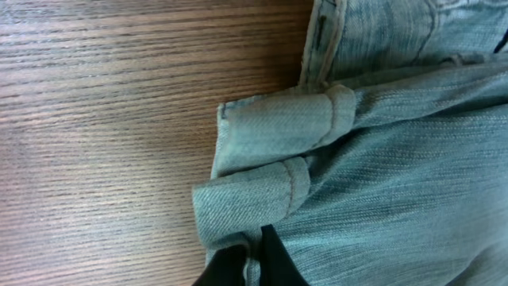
What is the depth value of the denim at (360, 161), in cm? Answer in a sentence.
That's 11.1 cm.
Should the hand be moved left or right to match up with the denim at (360, 161)? Answer in a sentence.
I'm going with right.
wrist camera vertical offset from the gripper axis to the denim at (360, 161)
[cm] Tell me briefly.
1.6 cm up relative to the gripper axis.
